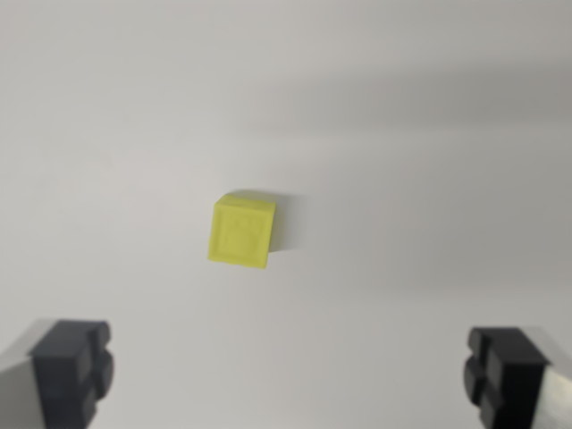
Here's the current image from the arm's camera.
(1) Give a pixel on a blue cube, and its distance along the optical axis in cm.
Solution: This photo doesn't show any blue cube.
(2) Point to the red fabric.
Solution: I don't see any red fabric in this image.
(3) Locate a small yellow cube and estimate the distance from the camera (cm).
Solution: 241,231, 41.3 cm
